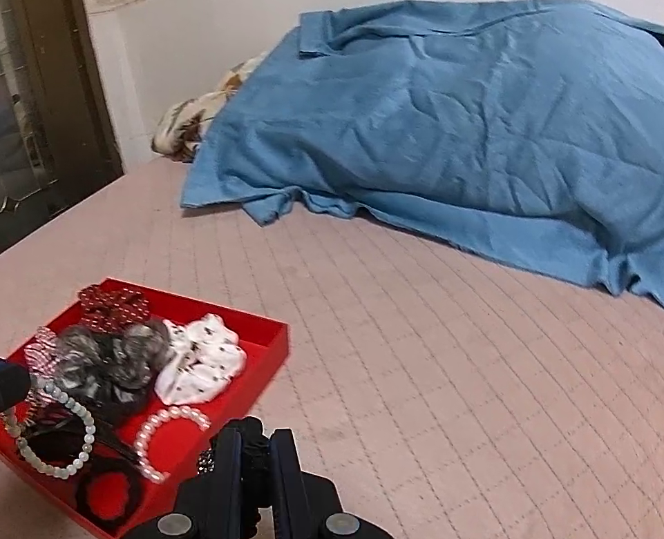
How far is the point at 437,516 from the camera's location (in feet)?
0.819

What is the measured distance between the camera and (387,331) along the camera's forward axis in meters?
0.419

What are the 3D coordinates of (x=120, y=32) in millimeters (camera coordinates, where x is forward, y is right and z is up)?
(1068, -609, 783)

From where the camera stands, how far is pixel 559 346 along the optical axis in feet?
1.305

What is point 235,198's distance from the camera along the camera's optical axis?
67.7 centimetres

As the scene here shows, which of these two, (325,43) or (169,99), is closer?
(325,43)

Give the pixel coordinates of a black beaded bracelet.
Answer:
[254,448]

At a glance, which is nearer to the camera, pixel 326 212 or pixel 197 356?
pixel 197 356

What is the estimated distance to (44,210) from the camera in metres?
1.019

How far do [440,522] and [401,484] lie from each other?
0.042 m

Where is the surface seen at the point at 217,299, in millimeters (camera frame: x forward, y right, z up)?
(466, -128, -33)

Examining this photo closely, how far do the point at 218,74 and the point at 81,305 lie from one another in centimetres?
86.8

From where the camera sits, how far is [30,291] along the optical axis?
19.40 inches

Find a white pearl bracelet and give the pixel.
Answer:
(166, 434)

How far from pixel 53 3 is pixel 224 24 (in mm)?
538

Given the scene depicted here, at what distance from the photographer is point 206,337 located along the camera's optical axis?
36.3 cm

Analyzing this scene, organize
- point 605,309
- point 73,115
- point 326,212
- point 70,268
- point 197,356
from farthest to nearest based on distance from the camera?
point 73,115
point 326,212
point 70,268
point 605,309
point 197,356

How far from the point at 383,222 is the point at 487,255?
16.9 centimetres

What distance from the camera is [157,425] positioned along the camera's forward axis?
0.301m
